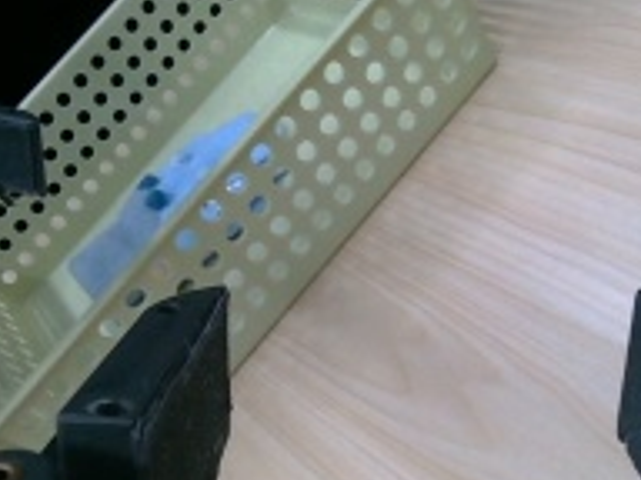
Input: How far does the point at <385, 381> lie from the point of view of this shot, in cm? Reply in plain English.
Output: The point at <385, 381> sits 28.6 centimetres from the camera.
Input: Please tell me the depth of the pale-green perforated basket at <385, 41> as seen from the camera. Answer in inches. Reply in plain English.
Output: The pale-green perforated basket at <385, 41> has a depth from the camera of 12.1 inches.
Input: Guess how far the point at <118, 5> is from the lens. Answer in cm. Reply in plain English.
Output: From the viewpoint of this photo, the point at <118, 5> is 43.9 centimetres away.
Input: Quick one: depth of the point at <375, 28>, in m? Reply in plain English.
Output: The camera sees the point at <375, 28> at a depth of 0.301 metres.
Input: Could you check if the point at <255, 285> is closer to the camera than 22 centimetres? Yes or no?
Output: no
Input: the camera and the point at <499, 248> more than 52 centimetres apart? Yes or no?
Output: no
